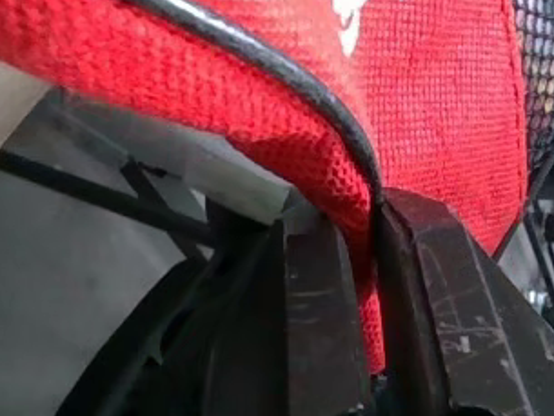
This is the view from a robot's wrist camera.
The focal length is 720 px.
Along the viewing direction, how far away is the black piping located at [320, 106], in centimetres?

7.4 centimetres

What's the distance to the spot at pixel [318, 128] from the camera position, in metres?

0.076 metres

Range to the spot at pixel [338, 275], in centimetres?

7.5 centimetres

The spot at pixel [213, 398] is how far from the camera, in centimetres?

6.8 centimetres

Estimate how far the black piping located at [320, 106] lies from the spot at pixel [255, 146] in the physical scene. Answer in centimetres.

0.8 centimetres

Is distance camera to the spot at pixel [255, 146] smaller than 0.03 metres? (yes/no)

No

